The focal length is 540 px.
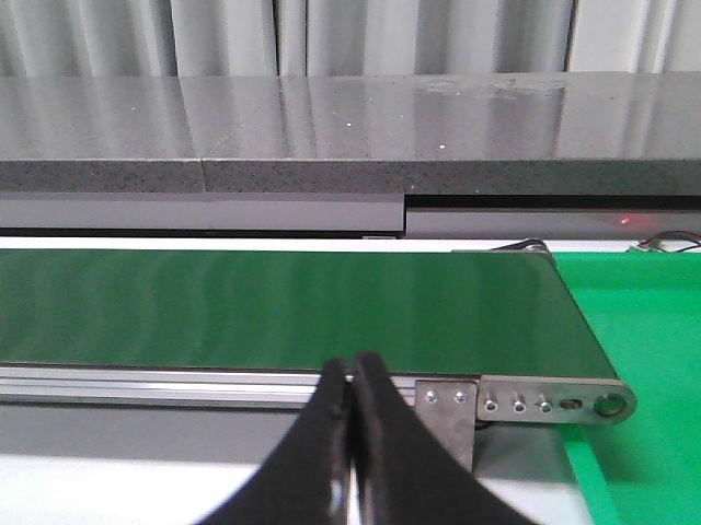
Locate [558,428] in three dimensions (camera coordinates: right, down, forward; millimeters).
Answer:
(119, 101, 307)

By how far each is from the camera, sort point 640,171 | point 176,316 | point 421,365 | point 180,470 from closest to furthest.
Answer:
1. point 421,365
2. point 180,470
3. point 176,316
4. point 640,171

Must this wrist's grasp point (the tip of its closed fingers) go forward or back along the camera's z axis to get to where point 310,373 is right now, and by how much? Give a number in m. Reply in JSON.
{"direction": "forward", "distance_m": 0.181}

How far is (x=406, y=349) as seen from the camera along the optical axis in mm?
314

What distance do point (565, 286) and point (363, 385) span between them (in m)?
0.317

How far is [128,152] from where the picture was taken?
61.4 cm

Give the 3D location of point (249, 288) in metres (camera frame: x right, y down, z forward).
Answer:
(-0.069, 0.027, 0.381)

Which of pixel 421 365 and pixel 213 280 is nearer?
pixel 421 365

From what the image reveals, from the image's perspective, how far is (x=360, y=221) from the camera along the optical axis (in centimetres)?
61.5

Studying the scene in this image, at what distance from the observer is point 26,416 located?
369 millimetres

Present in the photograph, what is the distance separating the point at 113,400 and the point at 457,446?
0.199 meters

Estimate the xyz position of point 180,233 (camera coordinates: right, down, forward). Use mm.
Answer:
(-196, -19, 636)

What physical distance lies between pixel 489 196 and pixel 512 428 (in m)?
0.311

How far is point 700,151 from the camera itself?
1.868 feet

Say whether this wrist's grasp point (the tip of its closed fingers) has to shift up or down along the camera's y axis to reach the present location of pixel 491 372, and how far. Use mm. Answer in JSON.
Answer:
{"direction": "down", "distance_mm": 34}

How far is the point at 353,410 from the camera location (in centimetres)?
8.9

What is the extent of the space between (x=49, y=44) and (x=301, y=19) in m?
0.578

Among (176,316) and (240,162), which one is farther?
(240,162)

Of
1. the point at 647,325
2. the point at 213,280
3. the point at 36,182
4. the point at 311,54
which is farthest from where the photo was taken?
the point at 311,54

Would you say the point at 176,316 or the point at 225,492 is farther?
the point at 176,316

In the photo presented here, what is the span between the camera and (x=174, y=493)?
311mm

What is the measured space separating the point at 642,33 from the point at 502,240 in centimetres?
74.7

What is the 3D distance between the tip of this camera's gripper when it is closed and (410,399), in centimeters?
19.1

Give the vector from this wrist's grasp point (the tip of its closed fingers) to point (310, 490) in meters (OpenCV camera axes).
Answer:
(-0.008, -0.002, -0.049)

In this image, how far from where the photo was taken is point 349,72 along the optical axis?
120.6 cm

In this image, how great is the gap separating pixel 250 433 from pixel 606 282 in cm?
34.3

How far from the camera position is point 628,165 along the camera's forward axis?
0.548 m
